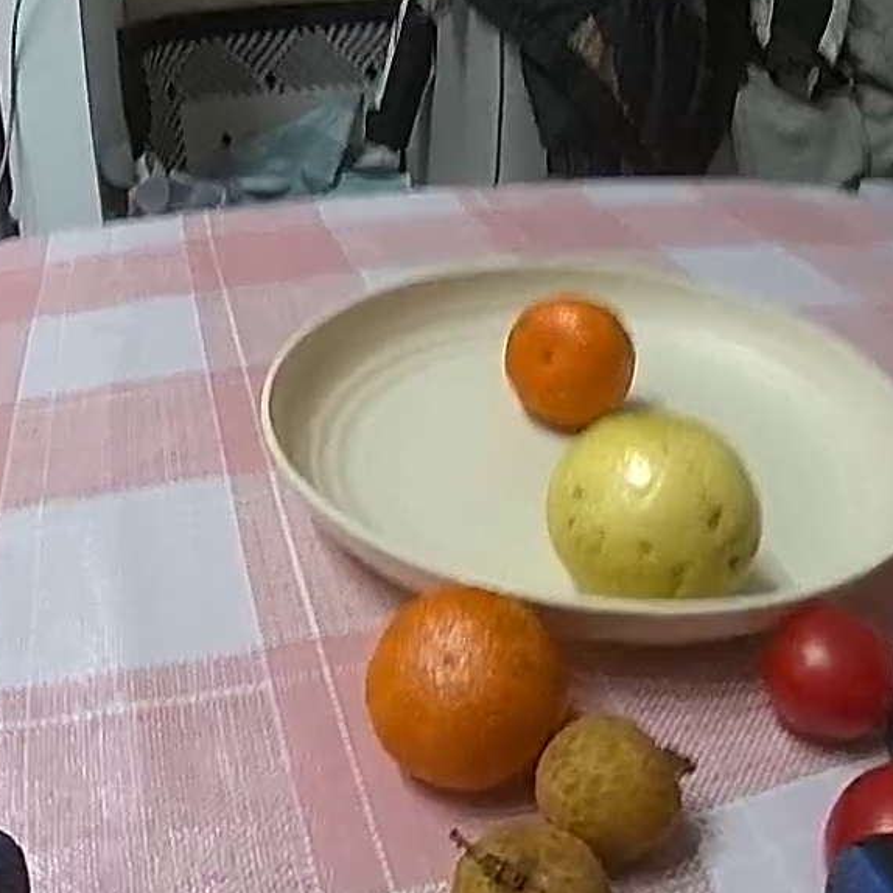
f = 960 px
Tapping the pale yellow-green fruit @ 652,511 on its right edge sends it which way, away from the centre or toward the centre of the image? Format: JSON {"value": "toward the centre"}
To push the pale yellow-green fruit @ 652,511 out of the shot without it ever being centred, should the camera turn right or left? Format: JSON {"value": "left"}
